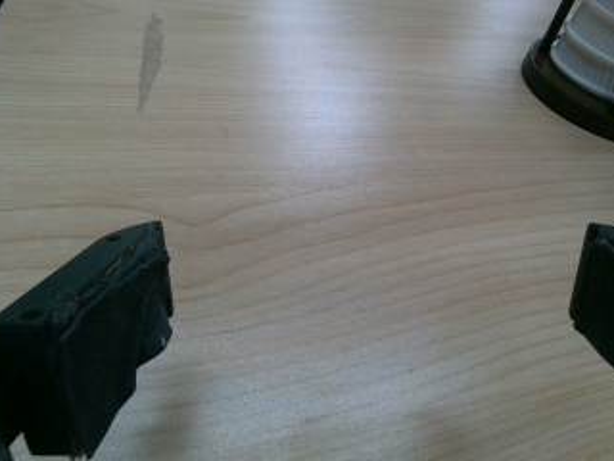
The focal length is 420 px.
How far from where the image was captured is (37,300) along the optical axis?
60 mm

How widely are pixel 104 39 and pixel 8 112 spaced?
0.069m

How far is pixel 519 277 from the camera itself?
0.146 metres

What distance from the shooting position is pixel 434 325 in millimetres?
129

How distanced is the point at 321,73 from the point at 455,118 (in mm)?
74

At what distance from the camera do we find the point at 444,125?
0.664ft

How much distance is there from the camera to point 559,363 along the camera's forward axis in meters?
0.125

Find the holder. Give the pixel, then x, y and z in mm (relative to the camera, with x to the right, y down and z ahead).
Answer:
(609, 110), at (160, -63, 210)

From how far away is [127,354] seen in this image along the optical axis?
2.87 inches

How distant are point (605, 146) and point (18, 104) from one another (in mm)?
276

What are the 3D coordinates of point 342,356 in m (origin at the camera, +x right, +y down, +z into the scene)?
(0.010, 0.036, 0.119)

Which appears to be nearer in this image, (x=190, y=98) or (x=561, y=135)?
(x=190, y=98)

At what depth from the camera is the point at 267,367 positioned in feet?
0.377

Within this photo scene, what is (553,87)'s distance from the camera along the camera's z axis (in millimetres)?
223

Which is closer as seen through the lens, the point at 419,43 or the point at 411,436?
the point at 411,436

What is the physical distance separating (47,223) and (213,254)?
54 mm

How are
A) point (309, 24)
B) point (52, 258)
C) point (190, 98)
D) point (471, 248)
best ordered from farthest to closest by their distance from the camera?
1. point (309, 24)
2. point (190, 98)
3. point (471, 248)
4. point (52, 258)

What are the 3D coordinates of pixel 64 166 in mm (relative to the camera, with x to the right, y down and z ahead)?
(-88, -23, 154)
